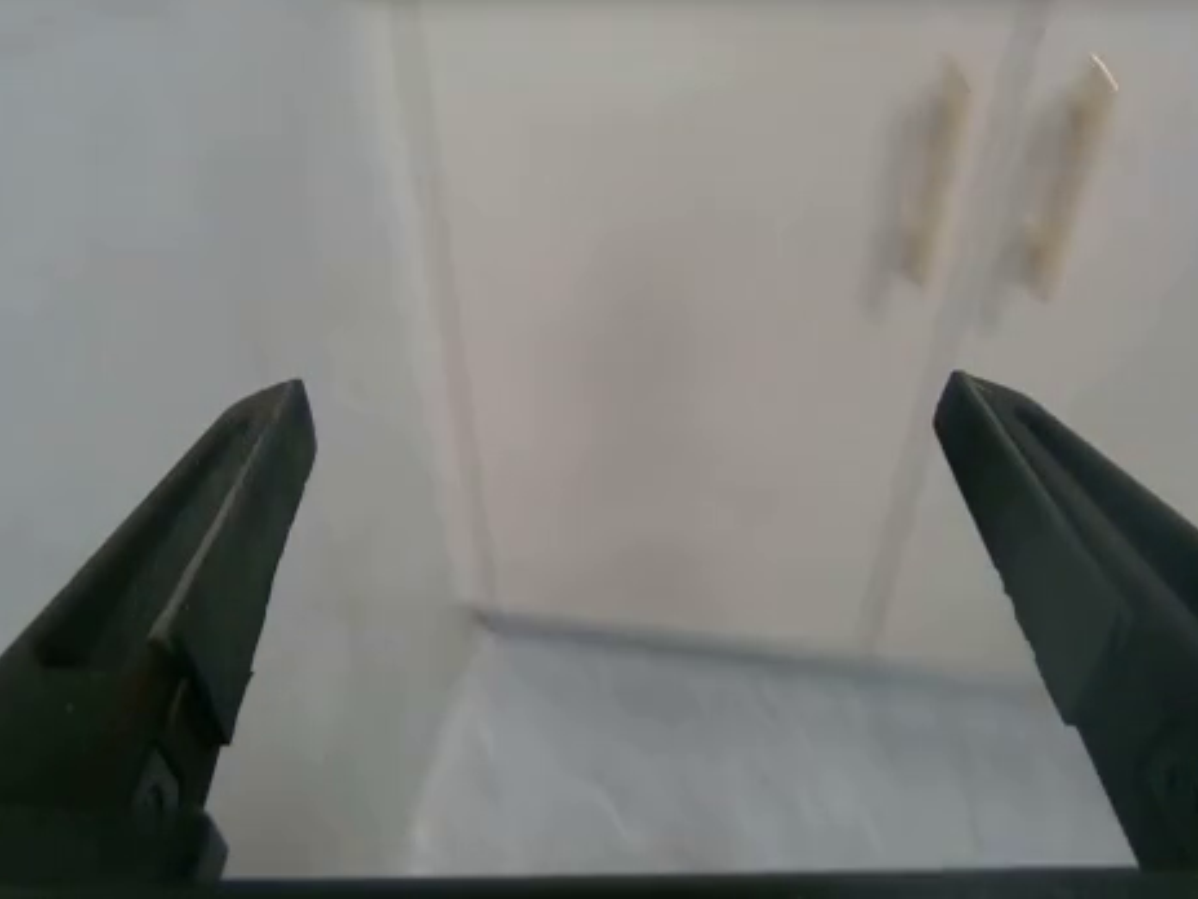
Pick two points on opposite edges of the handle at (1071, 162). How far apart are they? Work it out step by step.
True size ≈ 13.8 cm
Endpoints: (1035, 277), (1103, 63)
Size in pixels = √((1103 - 1035)² + (277 - 63)²) = 225 px
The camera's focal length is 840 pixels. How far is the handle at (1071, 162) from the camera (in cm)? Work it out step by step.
Depth = focal length · true size / size in pixels = 840 · 13.8 / 225 = 51.5 cm
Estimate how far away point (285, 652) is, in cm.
58.8
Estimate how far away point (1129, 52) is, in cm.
48.7
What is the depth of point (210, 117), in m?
0.487
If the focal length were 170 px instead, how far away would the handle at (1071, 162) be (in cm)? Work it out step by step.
Depth = focal length · true size / size in pixels = 170 · 13.8 / 225 = 10.4 cm
